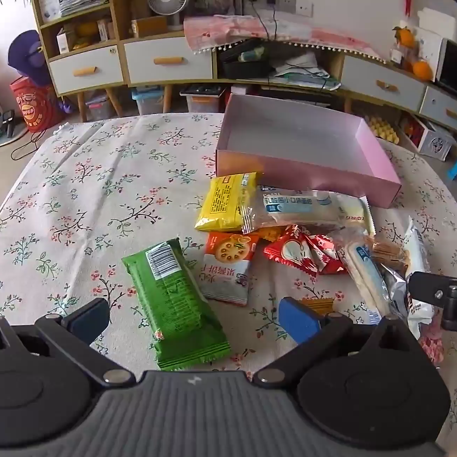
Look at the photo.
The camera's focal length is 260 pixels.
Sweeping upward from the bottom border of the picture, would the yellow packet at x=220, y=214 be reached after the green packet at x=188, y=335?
Yes.
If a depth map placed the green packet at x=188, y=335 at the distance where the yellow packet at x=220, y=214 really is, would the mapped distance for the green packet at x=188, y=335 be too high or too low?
Too high.
